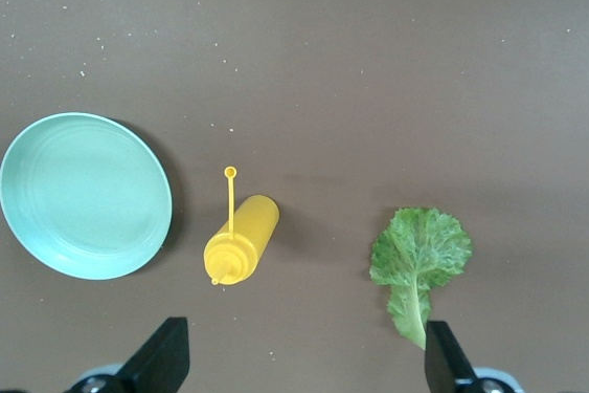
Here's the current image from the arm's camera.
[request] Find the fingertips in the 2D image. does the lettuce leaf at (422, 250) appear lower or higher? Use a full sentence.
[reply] In the 2D image, the lettuce leaf at (422, 250) appears higher than the fingertips.
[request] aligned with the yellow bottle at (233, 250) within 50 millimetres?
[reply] No.
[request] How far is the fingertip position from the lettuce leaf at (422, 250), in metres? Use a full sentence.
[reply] The distance separating the lettuce leaf at (422, 250) from the fingertips is 0.336 metres.
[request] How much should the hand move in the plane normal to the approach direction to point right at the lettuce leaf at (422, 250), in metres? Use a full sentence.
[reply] The sideways and vertical offset from the gripper's axis to the lettuce leaf at (422, 250) is 0.114 metres to the right and 0.058 metres down.
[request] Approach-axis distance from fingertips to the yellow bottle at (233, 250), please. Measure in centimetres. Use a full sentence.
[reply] In the gripper's forward direction, the gap from the tips to the yellow bottle at (233, 250) measures 18.0 centimetres.
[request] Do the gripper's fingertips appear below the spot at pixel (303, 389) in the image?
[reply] No.
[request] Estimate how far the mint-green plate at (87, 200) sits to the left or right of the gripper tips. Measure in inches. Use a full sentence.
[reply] Lining my fingers up with the mint-green plate at (87, 200) takes a sideways move of 11.4 inches to the left.
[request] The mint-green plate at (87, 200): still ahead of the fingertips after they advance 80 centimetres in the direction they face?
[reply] No.
